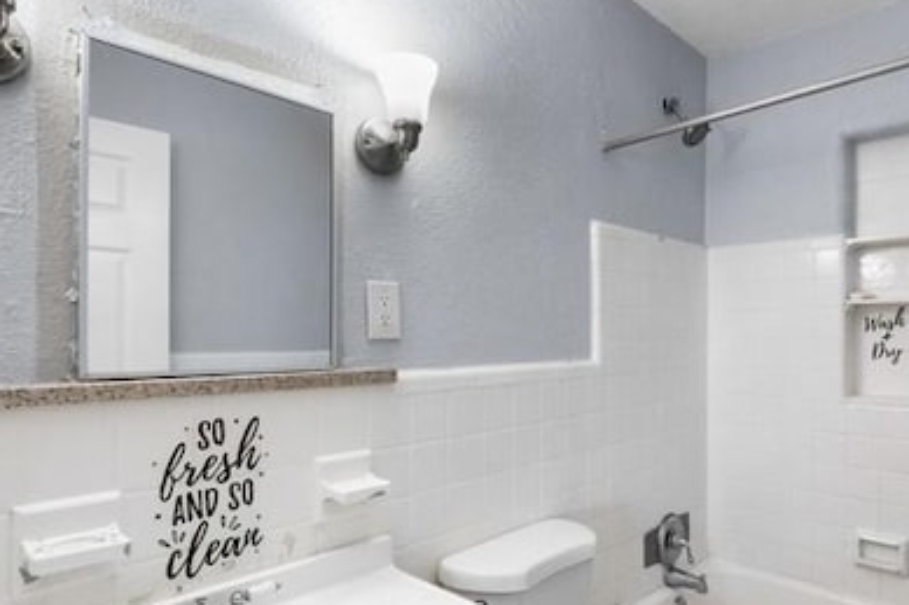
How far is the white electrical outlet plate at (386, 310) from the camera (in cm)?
126.5
